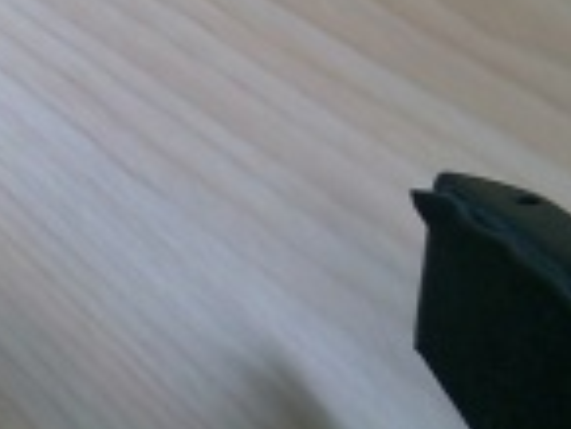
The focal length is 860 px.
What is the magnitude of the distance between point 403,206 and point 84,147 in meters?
0.05

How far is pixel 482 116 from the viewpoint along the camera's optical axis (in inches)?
6.28

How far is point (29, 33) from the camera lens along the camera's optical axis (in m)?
0.14

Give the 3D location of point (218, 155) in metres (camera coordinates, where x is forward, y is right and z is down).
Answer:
(0.141, -0.011, -0.010)

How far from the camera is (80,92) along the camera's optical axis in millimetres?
138

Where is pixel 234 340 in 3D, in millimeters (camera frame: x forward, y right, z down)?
(129, -8, 18)

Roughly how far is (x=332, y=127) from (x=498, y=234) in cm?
6.5

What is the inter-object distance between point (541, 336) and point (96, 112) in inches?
3.19

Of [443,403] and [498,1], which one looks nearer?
[443,403]

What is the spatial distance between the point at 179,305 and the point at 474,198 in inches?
2.02

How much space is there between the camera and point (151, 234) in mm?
132

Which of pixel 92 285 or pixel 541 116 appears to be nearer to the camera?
pixel 92 285

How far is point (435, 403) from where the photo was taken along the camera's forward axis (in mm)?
134

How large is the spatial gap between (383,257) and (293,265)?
15 millimetres

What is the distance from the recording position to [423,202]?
9.9 centimetres

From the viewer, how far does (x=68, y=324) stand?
12.2 centimetres

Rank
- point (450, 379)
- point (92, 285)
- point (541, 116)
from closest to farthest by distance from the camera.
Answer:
point (450, 379) → point (92, 285) → point (541, 116)

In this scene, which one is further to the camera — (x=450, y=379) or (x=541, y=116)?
(x=541, y=116)

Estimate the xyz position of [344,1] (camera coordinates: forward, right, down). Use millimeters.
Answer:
(162, 10, -39)

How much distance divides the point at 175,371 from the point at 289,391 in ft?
0.06

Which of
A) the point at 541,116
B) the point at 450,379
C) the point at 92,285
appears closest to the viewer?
the point at 450,379

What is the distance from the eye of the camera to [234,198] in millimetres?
139

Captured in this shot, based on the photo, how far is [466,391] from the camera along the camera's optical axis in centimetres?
9.5
